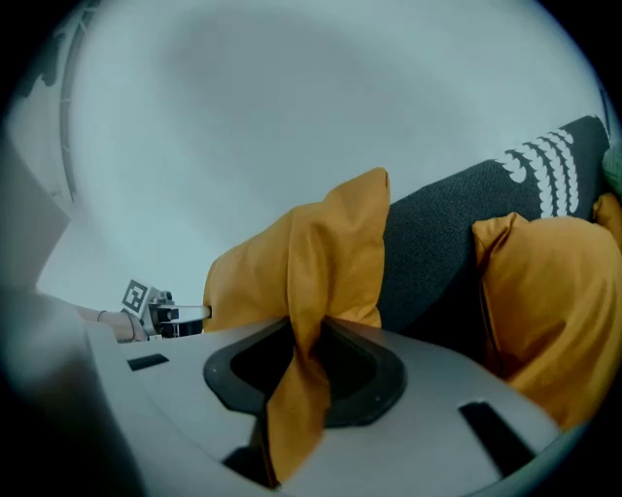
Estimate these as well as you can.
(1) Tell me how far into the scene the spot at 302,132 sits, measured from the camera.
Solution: Roughly 0.180 m.
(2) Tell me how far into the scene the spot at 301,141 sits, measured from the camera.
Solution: Roughly 0.188 m.
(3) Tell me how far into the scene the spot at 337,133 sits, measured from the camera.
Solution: Roughly 0.173 m.
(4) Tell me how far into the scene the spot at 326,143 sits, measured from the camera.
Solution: Roughly 0.184 m.
